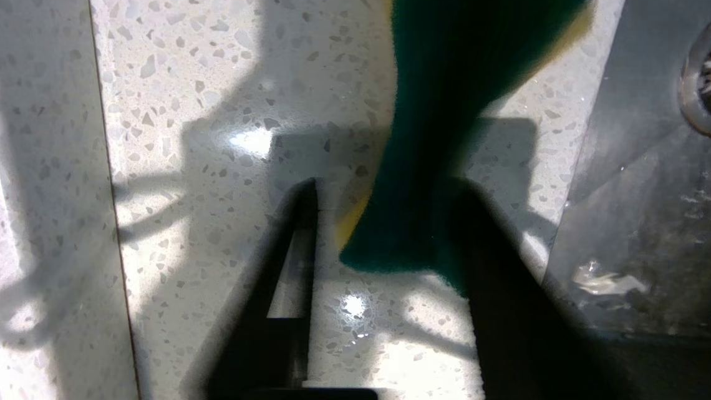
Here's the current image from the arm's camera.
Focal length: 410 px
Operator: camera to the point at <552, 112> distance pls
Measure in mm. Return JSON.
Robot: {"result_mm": 131}
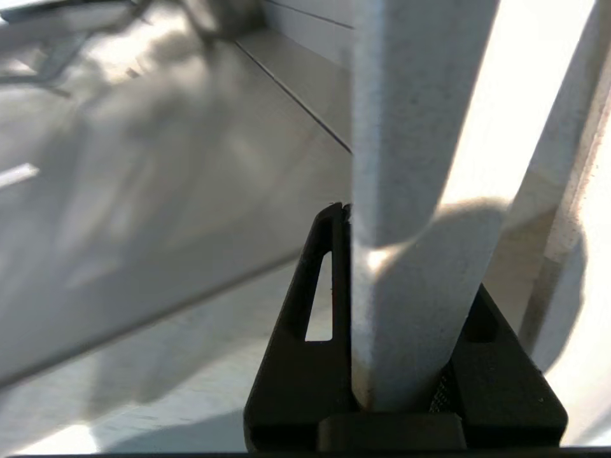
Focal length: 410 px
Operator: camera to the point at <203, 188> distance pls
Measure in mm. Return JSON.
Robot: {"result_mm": 352}
